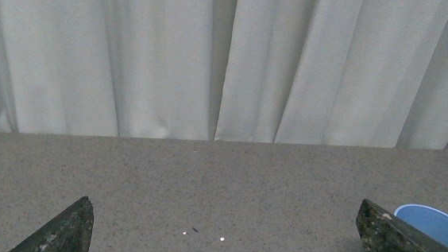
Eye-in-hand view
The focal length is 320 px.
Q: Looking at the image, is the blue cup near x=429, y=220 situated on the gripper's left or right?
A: That's right.
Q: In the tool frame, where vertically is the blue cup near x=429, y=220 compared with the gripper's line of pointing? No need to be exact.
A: It's 7 inches down.
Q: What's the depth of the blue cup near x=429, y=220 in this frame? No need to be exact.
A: Around 14 inches.
